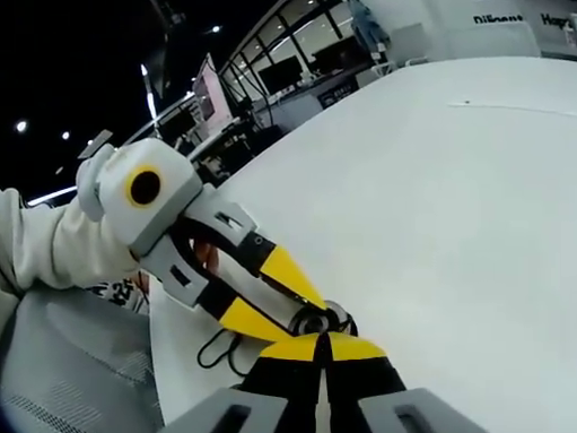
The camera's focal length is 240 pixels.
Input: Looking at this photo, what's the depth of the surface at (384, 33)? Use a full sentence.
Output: The surface at (384, 33) is at a depth of 66.5 inches.
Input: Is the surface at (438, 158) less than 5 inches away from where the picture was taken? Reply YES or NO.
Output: NO.
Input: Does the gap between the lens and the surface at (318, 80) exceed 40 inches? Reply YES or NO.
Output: YES.
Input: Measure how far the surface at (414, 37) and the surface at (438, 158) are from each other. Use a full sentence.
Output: The direct distance between the surface at (414, 37) and the surface at (438, 158) works out to 88.2 inches.
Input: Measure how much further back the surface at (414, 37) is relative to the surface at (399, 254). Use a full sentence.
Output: How much farther the surface at (414, 37) is than the surface at (399, 254) from the camera: 52.6 inches.
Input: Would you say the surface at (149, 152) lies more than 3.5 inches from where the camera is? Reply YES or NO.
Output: YES.
